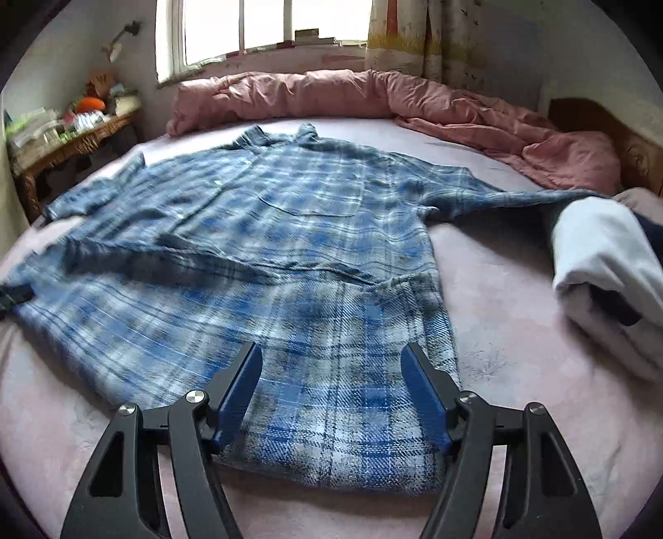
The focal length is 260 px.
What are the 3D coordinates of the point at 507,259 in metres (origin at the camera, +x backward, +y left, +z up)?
(-0.203, -0.169, 0.020)

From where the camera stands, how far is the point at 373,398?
11.3 cm

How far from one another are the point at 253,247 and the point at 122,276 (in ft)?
0.422

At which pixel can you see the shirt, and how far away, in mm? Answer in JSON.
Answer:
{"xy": [290, 232], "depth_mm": 231}

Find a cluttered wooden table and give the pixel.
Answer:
(71, 137)

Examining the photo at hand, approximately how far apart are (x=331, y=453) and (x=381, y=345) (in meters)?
0.065

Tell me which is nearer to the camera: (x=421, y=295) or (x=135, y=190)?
(x=421, y=295)

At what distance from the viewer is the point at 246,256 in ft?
0.674

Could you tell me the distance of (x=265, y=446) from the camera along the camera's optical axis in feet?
0.305

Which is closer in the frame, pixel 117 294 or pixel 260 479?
pixel 260 479

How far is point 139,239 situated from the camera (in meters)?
0.223

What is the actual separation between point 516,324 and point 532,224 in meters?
0.165

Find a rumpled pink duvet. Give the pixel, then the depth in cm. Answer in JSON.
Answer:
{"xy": [373, 100], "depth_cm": 75.5}

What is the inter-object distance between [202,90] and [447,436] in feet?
3.676

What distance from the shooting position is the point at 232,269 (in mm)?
181

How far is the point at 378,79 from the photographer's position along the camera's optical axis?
28.66 inches

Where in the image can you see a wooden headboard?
(601, 125)

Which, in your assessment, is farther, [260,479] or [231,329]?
[231,329]

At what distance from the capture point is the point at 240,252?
0.210 meters

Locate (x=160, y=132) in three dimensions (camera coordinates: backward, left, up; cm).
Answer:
(-108.0, 101.7, 87.9)

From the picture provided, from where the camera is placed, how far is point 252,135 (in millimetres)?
503
